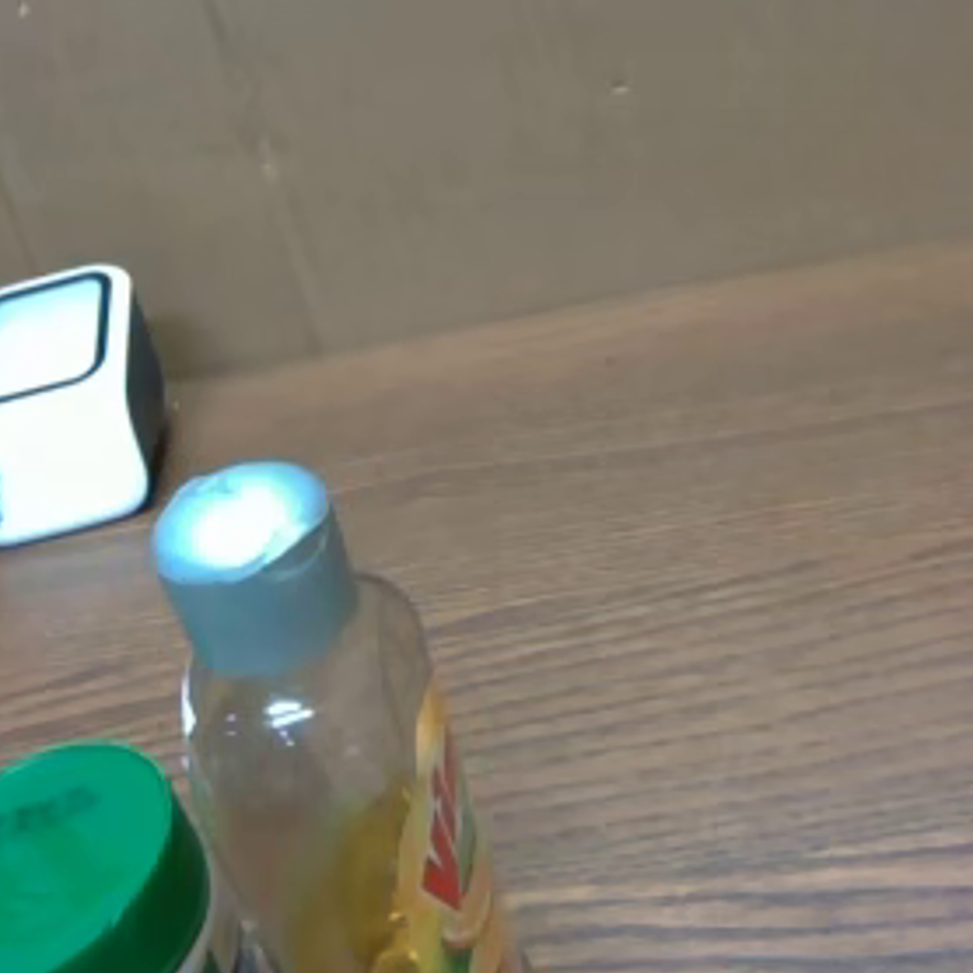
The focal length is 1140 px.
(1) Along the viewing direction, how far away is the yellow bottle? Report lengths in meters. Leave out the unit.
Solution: 0.193
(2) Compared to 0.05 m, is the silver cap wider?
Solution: No
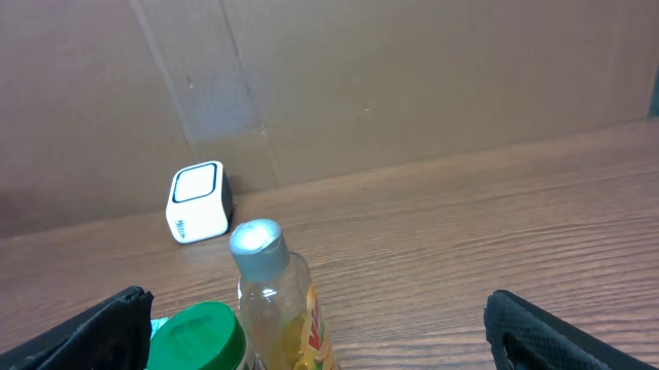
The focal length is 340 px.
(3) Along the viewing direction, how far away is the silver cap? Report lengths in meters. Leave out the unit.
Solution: 0.184
